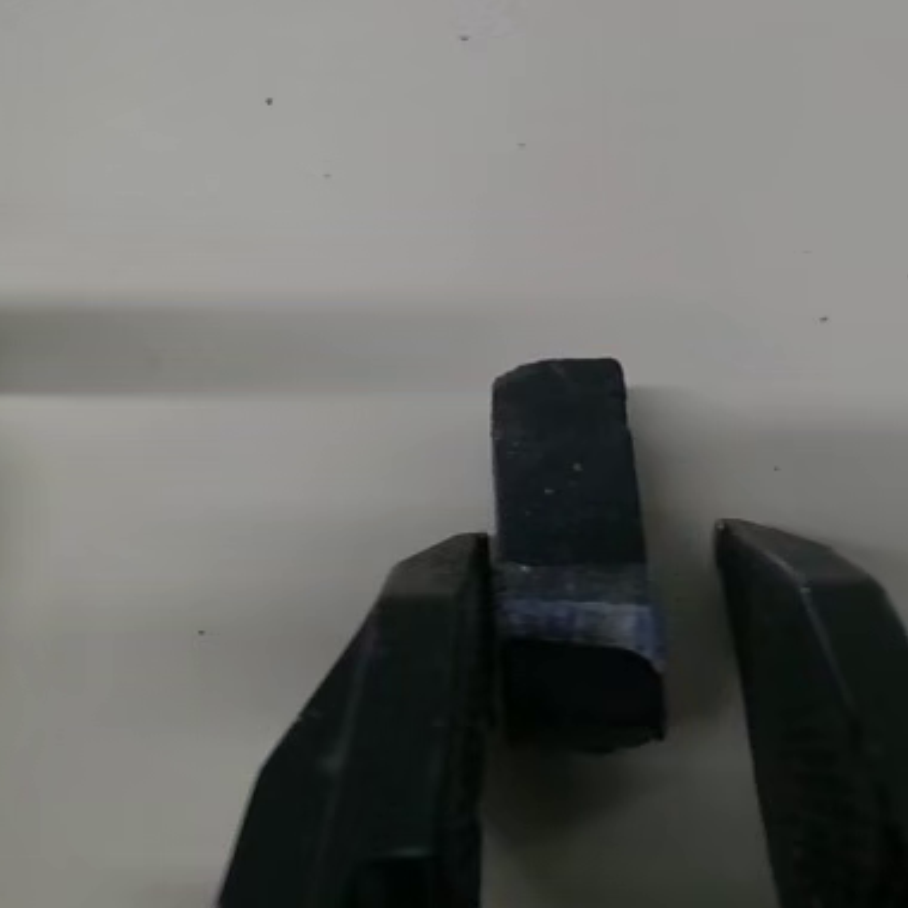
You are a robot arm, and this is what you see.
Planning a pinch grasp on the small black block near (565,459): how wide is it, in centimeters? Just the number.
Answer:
1.4
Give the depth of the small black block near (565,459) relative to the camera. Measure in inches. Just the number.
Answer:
3.7
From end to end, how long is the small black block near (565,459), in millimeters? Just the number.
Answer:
40
